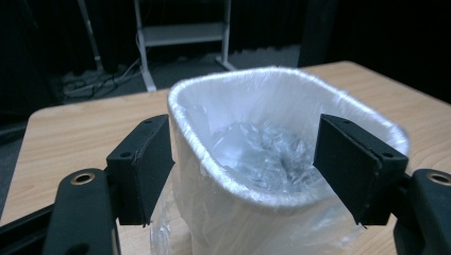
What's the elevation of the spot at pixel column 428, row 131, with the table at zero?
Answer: 0 inches
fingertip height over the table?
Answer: 6 inches
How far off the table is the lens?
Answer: 9 inches
